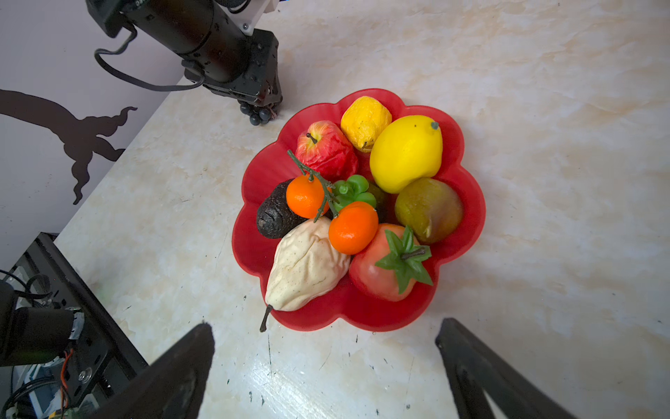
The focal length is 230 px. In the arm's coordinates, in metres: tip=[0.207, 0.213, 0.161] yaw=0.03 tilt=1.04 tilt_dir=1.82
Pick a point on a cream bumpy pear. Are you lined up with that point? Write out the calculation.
Cream bumpy pear: pixel (304, 268)
Going straight down, the gripper lands at: (384, 346)
Gap right in the picture ≈ -0.050 m
Gap up in the picture ≈ 0.053 m
Picture right, in the arm's axes = (cos(yaw), sin(yaw)) = (cos(0.03), sin(0.03)) = (1.000, 0.030)
Picture up, in the arm's axes = (-sin(yaw), cos(yaw)) = (-0.030, 1.000)
Move = gap right × picture right + gap up × picture up = -0.050 × (1.000, 0.030) + 0.053 × (-0.030, 1.000) = (-0.052, 0.051) m
New position = tip + move = (0.207, 0.213) + (-0.052, 0.051) = (0.155, 0.264) m
Length of the move = √((-0.052)² + 0.051²) = 0.073 m
Lined up (within 0.02 m)? 0.073 ≥ 0.02, so no
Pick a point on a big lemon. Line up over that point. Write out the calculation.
Big lemon: pixel (404, 152)
Going straight down, the gripper lands at: (384, 346)
Gap right in the picture ≈ 0.045 m
Gap up in the picture ≈ 0.137 m
Picture right, in the arm's axes = (cos(yaw), sin(yaw)) = (cos(0.03), sin(0.03)) = (1.000, 0.030)
Picture up, in the arm's axes = (-sin(yaw), cos(yaw)) = (-0.030, 1.000)
Move = gap right × picture right + gap up × picture up = 0.045 × (1.000, 0.030) + 0.137 × (-0.030, 1.000) = (0.041, 0.138) m
New position = tip + move = (0.207, 0.213) + (0.041, 0.138) = (0.248, 0.351) m
Length of the move = √(0.041² + 0.138²) = 0.144 m
Lined up already (within 0.02 m)? 0.144 ≥ 0.02, so no
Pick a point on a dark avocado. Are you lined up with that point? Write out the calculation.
Dark avocado: pixel (273, 217)
Going straight down, the gripper lands at: (384, 346)
Gap right in the picture ≈ -0.087 m
Gap up in the picture ≈ 0.102 m
Picture right, in the arm's axes = (cos(yaw), sin(yaw)) = (cos(0.03), sin(0.03)) = (1.000, 0.030)
Picture up, in the arm's axes = (-sin(yaw), cos(yaw)) = (-0.030, 1.000)
Move = gap right × picture right + gap up × picture up = -0.087 × (1.000, 0.030) + 0.102 × (-0.030, 1.000) = (-0.090, 0.099) m
New position = tip + move = (0.207, 0.213) + (-0.090, 0.099) = (0.117, 0.312) m
Length of the move = √((-0.090)² + 0.099²) = 0.134 m
Lined up (within 0.02 m)? 0.134 ≥ 0.02, so no
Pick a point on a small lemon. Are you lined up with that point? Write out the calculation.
Small lemon: pixel (364, 121)
Going straight down, the gripper lands at: (384, 346)
Gap right in the picture ≈ 0.012 m, after correcting for the viewing angle (in raw pixels, the point is left of the landing spot)
Gap up in the picture ≈ 0.194 m
Picture right, in the arm's axes = (cos(yaw), sin(yaw)) = (cos(0.03), sin(0.03)) = (1.000, 0.030)
Picture up, in the arm's axes = (-sin(yaw), cos(yaw)) = (-0.030, 1.000)
Move = gap right × picture right + gap up × picture up = 0.012 × (1.000, 0.030) + 0.194 × (-0.030, 1.000) = (0.006, 0.194) m
New position = tip + move = (0.207, 0.213) + (0.006, 0.194) = (0.213, 0.407) m
Length of the move = √(0.006² + 0.194²) = 0.194 m
Lined up (within 0.02 m)? 0.194 ≥ 0.02, so no
